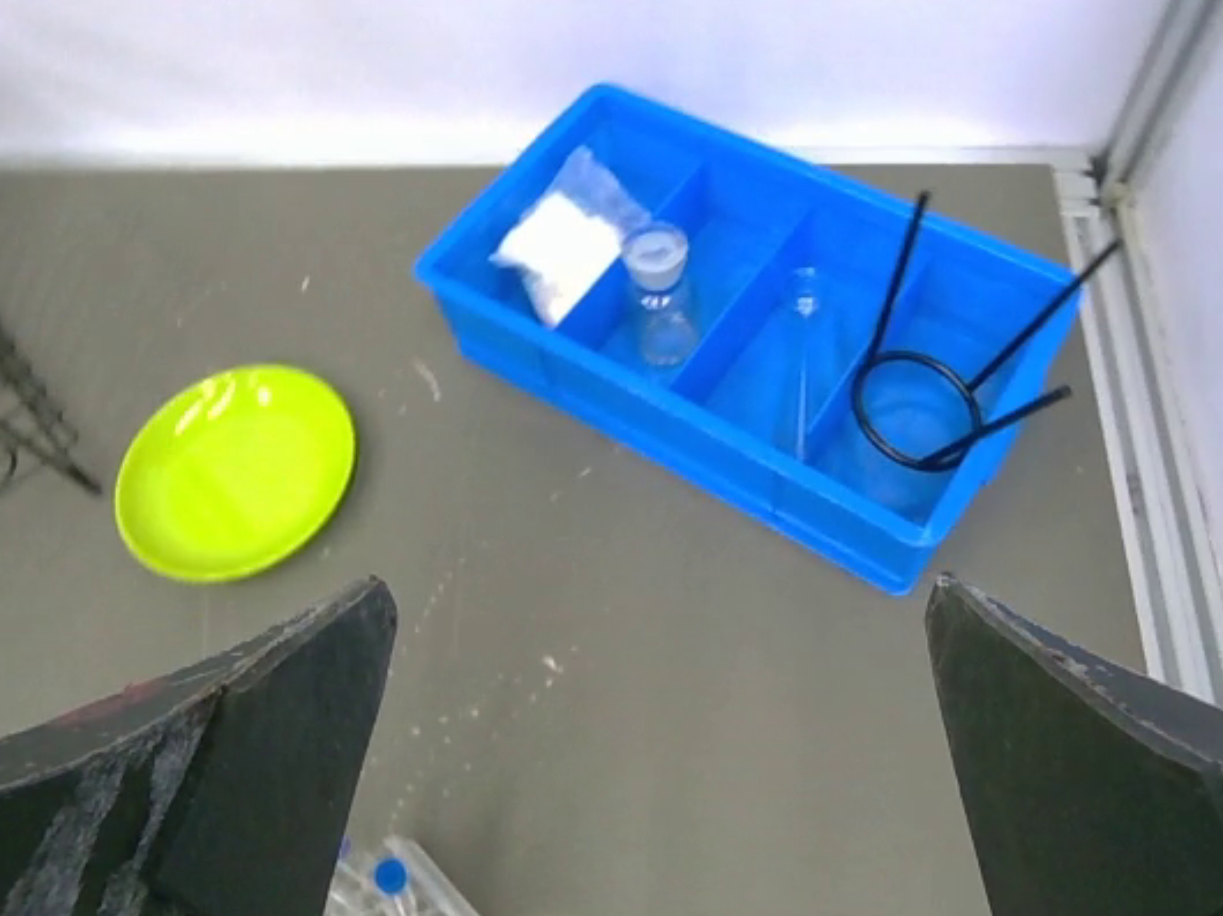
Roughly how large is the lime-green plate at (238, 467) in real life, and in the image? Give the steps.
Actual size ≈ 15.2 cm
Edge pixels: (144, 564), (325, 383)
Apparent size = sqrt((325 - 144)^2 + (564 - 383)^2) = 256 px
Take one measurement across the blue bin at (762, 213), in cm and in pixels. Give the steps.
Actual size ≈ 20.4 cm
Edge pixels: (656, 457), (817, 169)
Apparent size = sqrt((817 - 656)^2 + (457 - 169)^2) = 330 px
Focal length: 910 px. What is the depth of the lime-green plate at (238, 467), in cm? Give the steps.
Depth = focal length * actual size / apparent size = 910 * 15.2 / 256 = 54.0 cm
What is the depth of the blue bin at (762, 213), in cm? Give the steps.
Depth = focal length * actual size / apparent size = 910 * 20.4 / 330 = 56.3 cm
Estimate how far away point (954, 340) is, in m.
0.59
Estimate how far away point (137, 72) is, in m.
0.68
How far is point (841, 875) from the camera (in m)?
0.45
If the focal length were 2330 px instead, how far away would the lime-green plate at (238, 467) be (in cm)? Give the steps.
Depth = focal length * actual size / apparent size = 2330 * 15.2 / 256 = 138.3 cm
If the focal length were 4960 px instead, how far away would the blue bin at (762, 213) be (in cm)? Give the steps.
Depth = focal length * actual size / apparent size = 4960 * 20.4 / 330 = 306.6 cm
